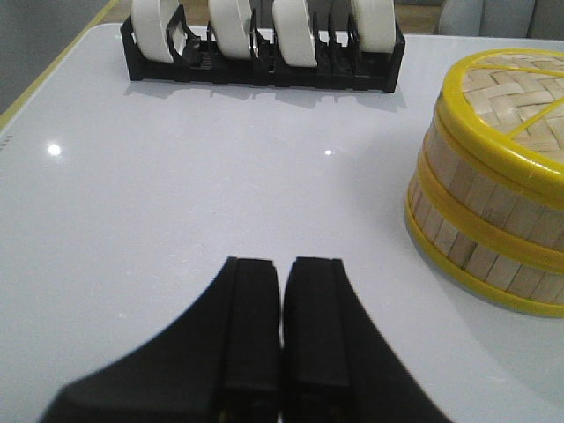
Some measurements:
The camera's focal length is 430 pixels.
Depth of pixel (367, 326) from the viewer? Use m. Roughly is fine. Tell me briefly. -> The distance from the camera to pixel (367, 326) is 0.09m.
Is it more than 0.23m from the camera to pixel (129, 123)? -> yes
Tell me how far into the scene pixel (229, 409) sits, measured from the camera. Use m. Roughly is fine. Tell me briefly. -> Pixel (229, 409) sits 0.07m from the camera.
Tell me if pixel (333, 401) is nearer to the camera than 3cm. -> no
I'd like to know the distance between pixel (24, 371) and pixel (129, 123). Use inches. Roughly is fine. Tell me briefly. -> A straight line from pixel (24, 371) to pixel (129, 123) would be 13in long.
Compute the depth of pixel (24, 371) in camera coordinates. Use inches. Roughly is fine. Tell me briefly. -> Pixel (24, 371) appears at a camera distance of 13in.
